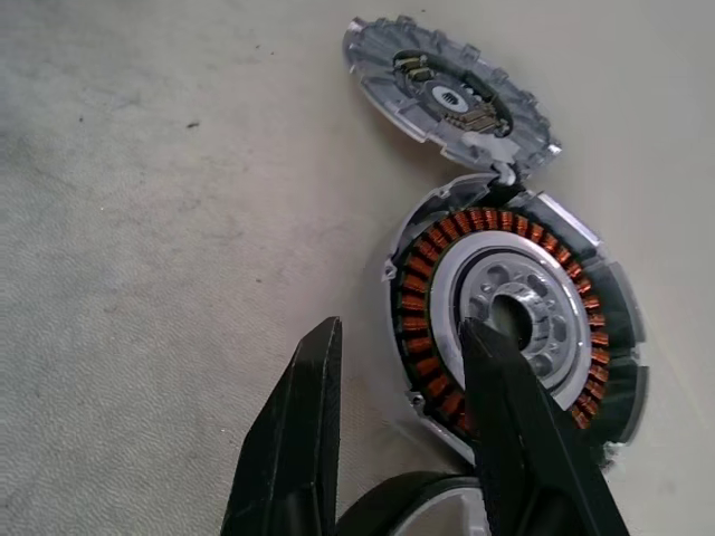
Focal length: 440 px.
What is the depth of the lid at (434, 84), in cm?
17.8
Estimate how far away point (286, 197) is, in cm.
14.7
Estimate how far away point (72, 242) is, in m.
0.12
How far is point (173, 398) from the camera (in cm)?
11.1
